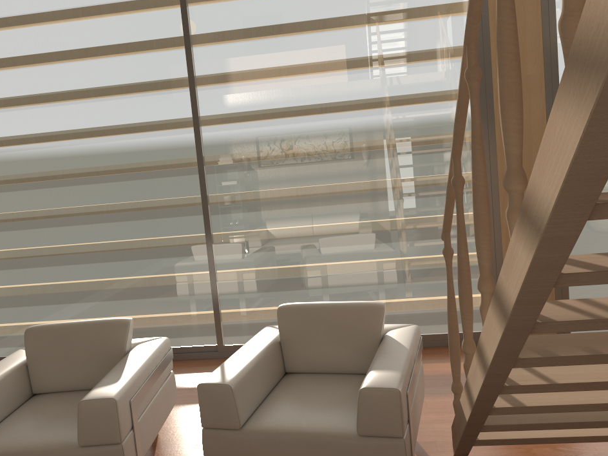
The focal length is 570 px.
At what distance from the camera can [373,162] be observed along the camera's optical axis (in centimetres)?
428

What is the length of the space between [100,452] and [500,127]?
3.32 metres

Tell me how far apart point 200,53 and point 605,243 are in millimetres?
3319

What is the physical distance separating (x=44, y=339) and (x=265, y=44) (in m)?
2.56

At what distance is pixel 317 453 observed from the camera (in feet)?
7.72

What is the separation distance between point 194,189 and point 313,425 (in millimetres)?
2527

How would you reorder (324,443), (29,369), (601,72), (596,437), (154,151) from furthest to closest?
(154,151)
(29,369)
(596,437)
(324,443)
(601,72)

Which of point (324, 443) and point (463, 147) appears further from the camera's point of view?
point (463, 147)

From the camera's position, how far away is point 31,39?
14.7ft

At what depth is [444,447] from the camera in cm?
288

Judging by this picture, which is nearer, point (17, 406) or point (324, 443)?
point (324, 443)

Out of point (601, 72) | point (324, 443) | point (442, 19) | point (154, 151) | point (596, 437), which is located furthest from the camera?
point (154, 151)

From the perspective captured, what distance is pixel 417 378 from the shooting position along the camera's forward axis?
284 centimetres

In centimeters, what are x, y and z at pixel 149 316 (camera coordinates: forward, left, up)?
(464, 126, -72)

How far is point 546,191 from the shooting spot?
1.01 m

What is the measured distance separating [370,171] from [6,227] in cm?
299

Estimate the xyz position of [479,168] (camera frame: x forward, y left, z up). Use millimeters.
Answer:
(1732, -532, 181)

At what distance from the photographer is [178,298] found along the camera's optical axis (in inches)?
181

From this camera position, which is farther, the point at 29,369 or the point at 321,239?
the point at 321,239

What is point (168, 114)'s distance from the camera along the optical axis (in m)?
4.43

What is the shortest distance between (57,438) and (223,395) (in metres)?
0.76

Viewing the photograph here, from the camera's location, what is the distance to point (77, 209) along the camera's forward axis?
15.1 feet

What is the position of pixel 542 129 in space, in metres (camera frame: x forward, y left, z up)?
(4.12, -1.72, 0.71)
